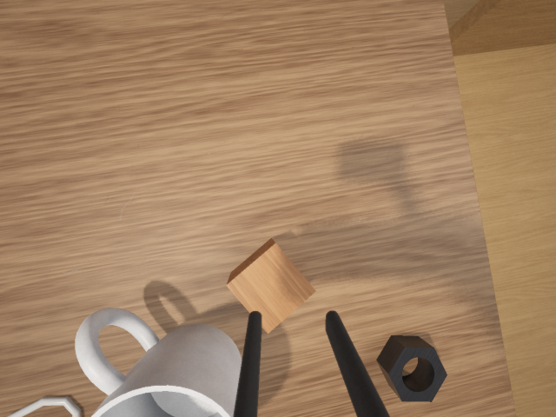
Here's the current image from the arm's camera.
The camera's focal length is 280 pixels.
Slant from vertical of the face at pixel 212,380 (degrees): 0°
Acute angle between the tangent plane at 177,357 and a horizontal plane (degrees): 89°
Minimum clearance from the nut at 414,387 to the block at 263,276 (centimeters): 8.3cm
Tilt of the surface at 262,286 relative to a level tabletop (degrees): 0°
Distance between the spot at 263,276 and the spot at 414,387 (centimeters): 14.4cm
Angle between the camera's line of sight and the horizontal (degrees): 85°
